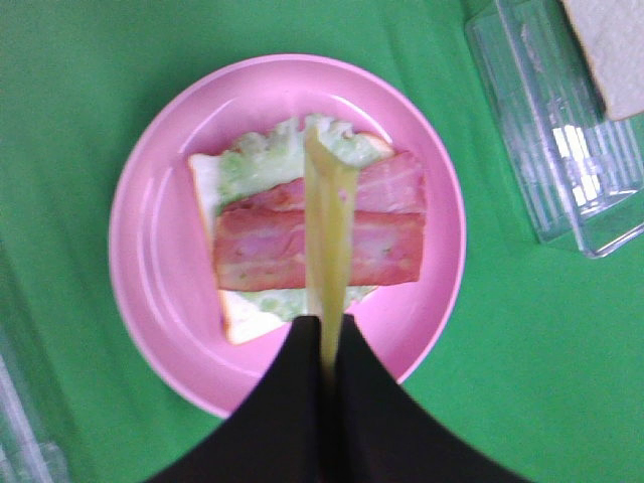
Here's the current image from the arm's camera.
**Quick check: how far is the spot at (x=371, y=224) from the spot at (x=303, y=192)?
A) 0.03 m
B) 0.04 m**
B

**quick q: the spot at (x=566, y=136) farther from cam than the spot at (x=371, y=224)?
A) Yes
B) No**
A

**Would you say the spot at (x=497, y=184) is behind the spot at (x=396, y=127), depth-wise, from the camera's view?
A) No
B) Yes**
B

**The spot at (x=442, y=289) is how far from the camera?
A) 0.46 m
B) 0.66 m
C) 0.95 m
D) 0.32 m**
D

**how far is the spot at (x=497, y=184) from the spot at (x=636, y=257) in real life
A) 0.26 m
B) 0.15 m**
B

**Work out how far the spot at (x=566, y=136) is from the spot at (x=442, y=289).
A) 0.54 m
B) 0.17 m
C) 0.37 m
D) 0.25 m**
B

